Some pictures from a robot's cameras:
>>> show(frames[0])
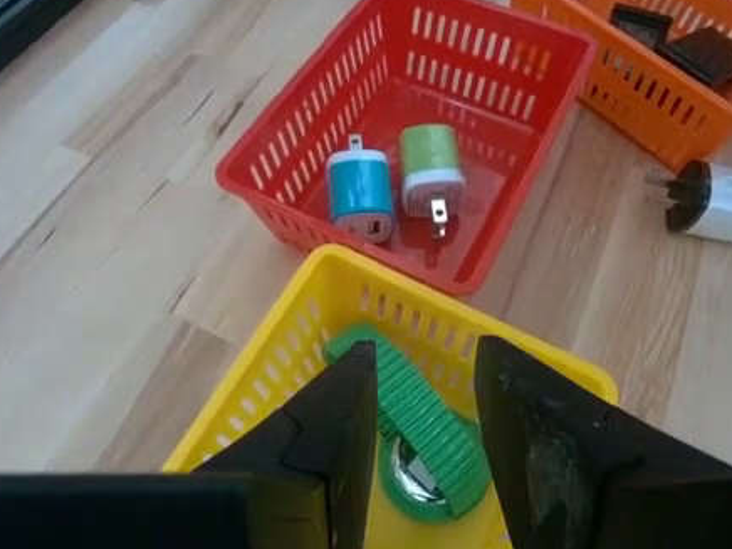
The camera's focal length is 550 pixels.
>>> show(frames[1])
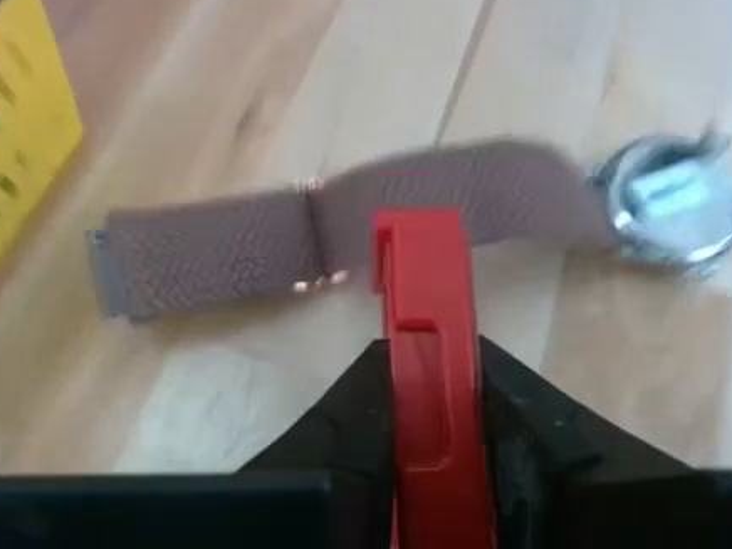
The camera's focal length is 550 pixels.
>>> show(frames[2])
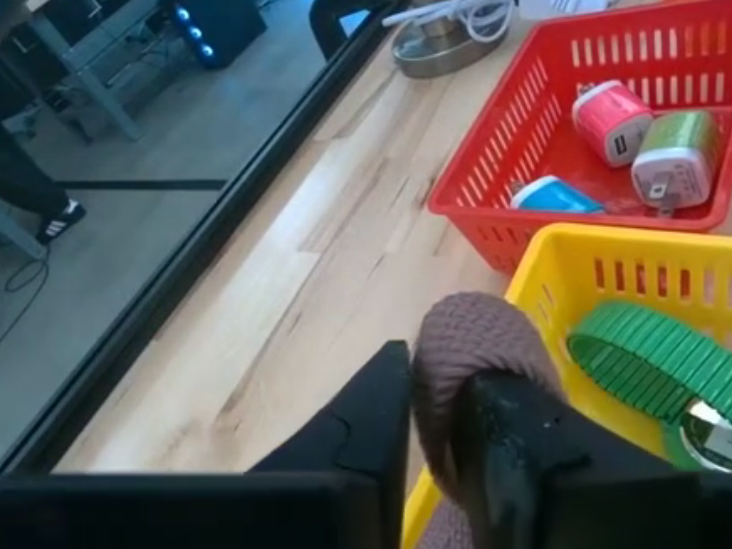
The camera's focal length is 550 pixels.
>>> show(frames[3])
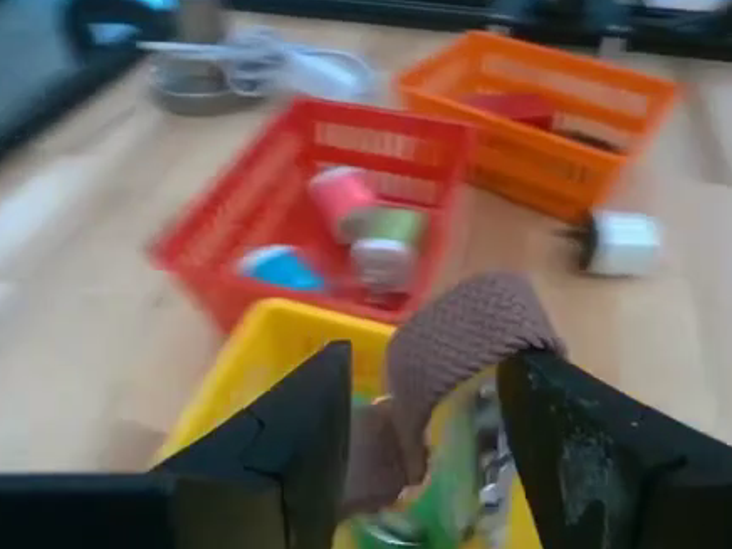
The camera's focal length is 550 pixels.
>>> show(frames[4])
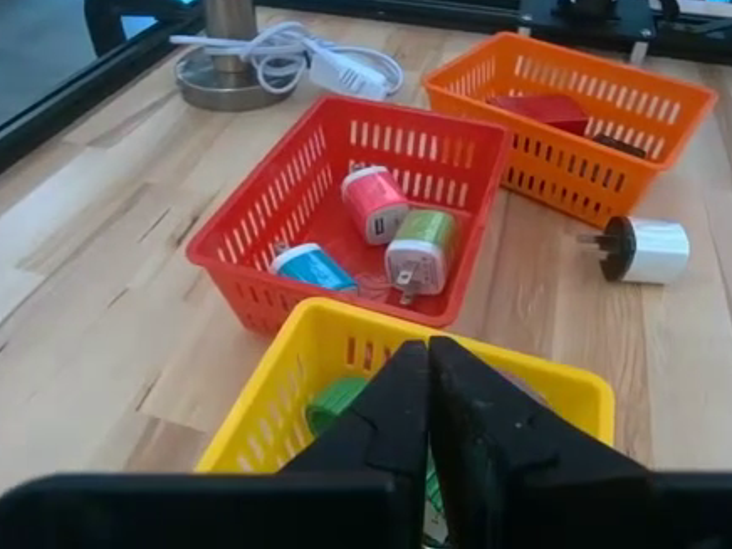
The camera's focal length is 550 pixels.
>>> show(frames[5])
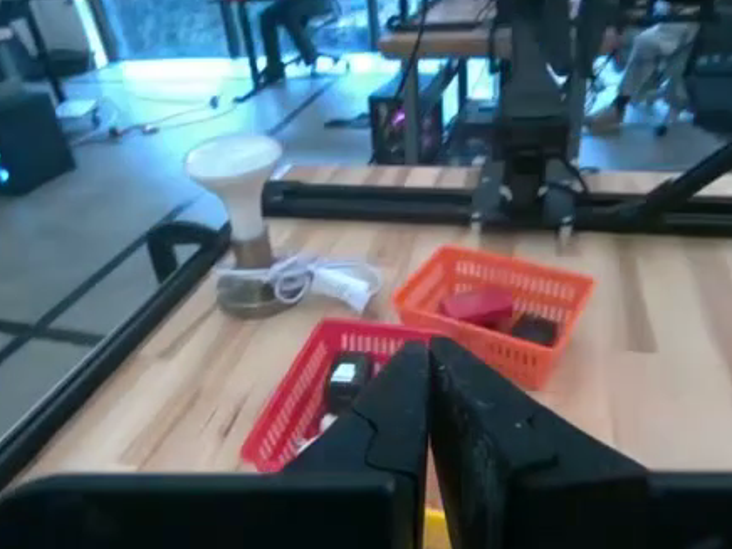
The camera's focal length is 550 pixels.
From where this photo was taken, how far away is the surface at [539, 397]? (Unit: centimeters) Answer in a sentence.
The range from the camera to the surface at [539, 397] is 44.1 cm.

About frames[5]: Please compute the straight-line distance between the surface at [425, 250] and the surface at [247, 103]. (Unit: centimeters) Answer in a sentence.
The distance separating the surface at [425, 250] and the surface at [247, 103] is roughly 385.4 cm.

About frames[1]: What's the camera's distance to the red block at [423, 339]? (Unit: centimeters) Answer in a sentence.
From the look of it, the red block at [423, 339] is 8.4 cm from the camera.

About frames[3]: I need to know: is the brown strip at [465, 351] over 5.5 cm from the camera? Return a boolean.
true

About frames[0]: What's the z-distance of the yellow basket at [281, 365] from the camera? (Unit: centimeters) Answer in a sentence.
The camera sees the yellow basket at [281, 365] at a depth of 19.8 cm.

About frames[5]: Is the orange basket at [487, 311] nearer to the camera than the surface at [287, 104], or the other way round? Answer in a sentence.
Of the surface at [287, 104] and the orange basket at [487, 311], the one in front from the camera's view is the orange basket at [487, 311].

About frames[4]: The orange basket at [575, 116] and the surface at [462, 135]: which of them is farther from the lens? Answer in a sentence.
Between the orange basket at [575, 116] and the surface at [462, 135], the one lying at greater depth is the orange basket at [575, 116].

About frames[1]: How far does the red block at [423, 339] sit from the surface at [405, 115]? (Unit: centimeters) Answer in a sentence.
The distance separating the surface at [405, 115] and the red block at [423, 339] is roughly 9.5 cm.

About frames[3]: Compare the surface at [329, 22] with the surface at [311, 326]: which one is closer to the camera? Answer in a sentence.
Of the surface at [311, 326] and the surface at [329, 22], the one nearer the lens is the surface at [311, 326].

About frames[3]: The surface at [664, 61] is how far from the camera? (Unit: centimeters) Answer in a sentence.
The surface at [664, 61] is at a depth of 49.0 cm.

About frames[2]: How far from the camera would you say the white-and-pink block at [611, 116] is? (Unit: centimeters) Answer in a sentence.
In camera coordinates, the white-and-pink block at [611, 116] has a depth of 26.3 cm.

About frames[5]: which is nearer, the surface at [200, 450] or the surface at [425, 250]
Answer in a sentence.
Of the surface at [200, 450] and the surface at [425, 250], the shallower in depth is the surface at [200, 450].

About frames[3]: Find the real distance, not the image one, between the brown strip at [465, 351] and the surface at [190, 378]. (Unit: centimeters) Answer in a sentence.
The direct distance between the brown strip at [465, 351] and the surface at [190, 378] works out to 18.1 cm.

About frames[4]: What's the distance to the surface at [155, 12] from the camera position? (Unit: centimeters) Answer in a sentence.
Relative to the camera, the surface at [155, 12] sits at a depth of 50.2 cm.

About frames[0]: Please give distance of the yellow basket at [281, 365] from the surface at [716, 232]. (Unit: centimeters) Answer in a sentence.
The yellow basket at [281, 365] and the surface at [716, 232] are 20.9 cm apart.

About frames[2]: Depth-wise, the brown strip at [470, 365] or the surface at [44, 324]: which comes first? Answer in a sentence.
From the camera's viewpoint, the closer of the brown strip at [470, 365] and the surface at [44, 324] is the brown strip at [470, 365].

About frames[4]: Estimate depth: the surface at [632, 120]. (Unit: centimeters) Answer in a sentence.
The distance from the camera to the surface at [632, 120] is 35.5 cm.

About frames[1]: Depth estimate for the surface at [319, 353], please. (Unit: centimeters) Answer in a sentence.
The estimated depth of the surface at [319, 353] from the camera is 13.4 cm.

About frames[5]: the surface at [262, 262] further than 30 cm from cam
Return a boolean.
true

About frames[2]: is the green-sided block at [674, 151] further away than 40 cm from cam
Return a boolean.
false

